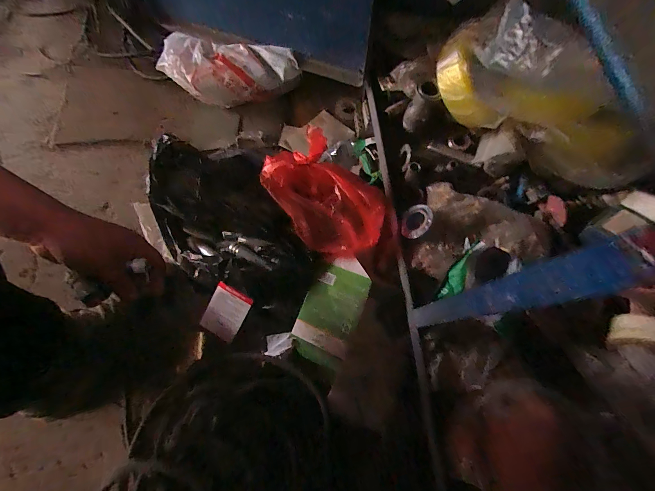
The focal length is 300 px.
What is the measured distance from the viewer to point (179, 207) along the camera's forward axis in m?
0.478

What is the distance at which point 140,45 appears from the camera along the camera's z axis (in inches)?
26.87

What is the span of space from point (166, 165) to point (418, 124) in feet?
1.470

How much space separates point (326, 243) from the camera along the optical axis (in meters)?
0.499

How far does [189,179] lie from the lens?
0.492m

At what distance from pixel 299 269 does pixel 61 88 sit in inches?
28.99

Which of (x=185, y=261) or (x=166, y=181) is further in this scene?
(x=185, y=261)

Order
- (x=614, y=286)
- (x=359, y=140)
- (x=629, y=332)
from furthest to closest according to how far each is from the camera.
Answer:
(x=359, y=140), (x=614, y=286), (x=629, y=332)

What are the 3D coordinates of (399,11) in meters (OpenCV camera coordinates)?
(0.128, -0.419, 0.538)

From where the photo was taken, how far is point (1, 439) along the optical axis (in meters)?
0.503

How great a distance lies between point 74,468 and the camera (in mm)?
487

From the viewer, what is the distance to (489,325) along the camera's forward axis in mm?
425

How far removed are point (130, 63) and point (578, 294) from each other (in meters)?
1.003

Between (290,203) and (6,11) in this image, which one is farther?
(6,11)

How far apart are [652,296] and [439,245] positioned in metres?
0.313

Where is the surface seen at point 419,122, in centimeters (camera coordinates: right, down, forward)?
(17.0, -22.8, 55.8)

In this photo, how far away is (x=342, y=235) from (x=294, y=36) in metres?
0.453

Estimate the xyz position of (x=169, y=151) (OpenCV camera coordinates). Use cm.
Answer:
(-25.3, -14.9, 47.9)

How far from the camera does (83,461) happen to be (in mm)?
492

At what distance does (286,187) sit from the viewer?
1.662 ft

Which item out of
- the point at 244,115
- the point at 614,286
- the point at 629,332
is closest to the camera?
the point at 629,332

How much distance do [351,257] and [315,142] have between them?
0.638 ft

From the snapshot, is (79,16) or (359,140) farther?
(79,16)
